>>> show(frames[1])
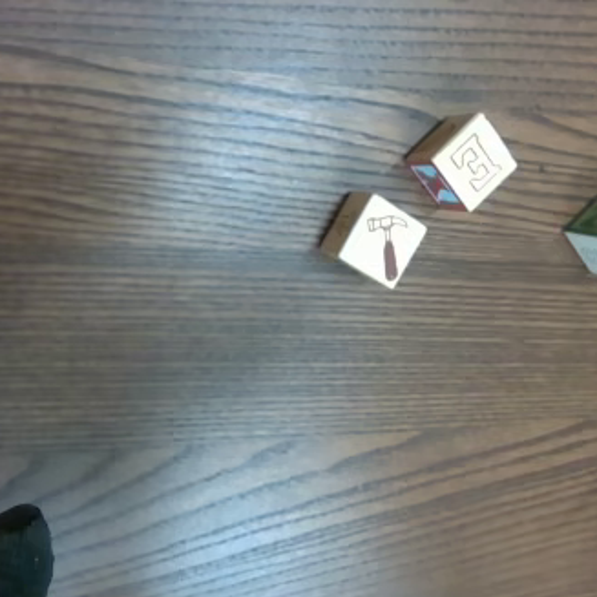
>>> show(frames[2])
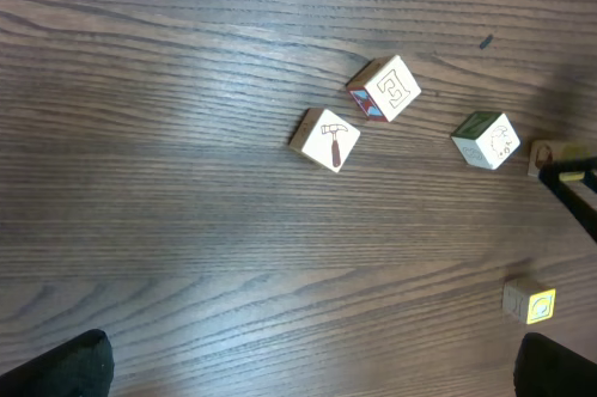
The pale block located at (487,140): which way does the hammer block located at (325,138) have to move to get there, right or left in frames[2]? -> right
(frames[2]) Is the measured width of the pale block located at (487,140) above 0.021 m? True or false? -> True.
